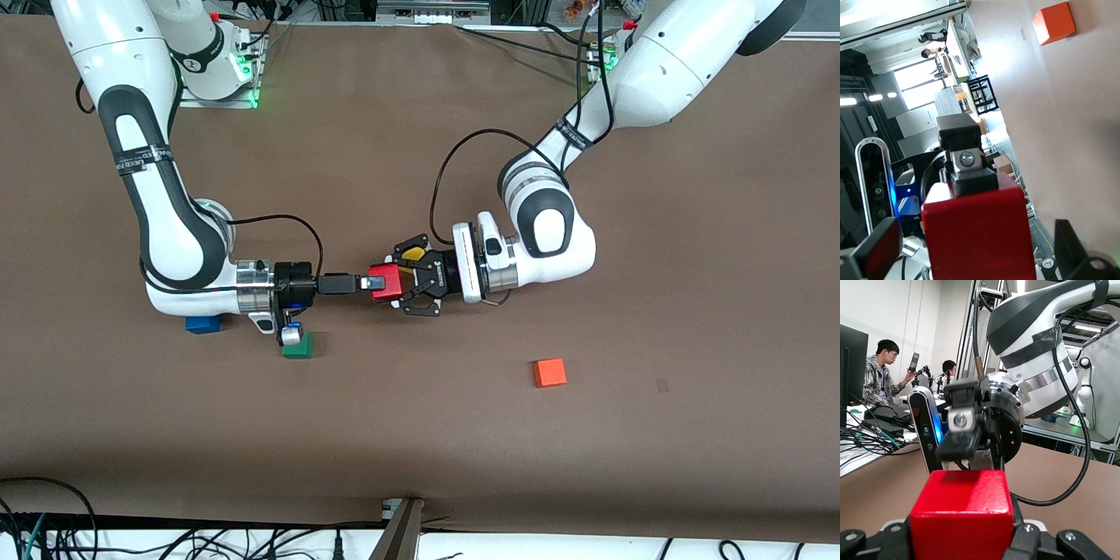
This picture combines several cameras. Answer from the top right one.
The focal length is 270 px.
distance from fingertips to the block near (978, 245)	0.6 inches
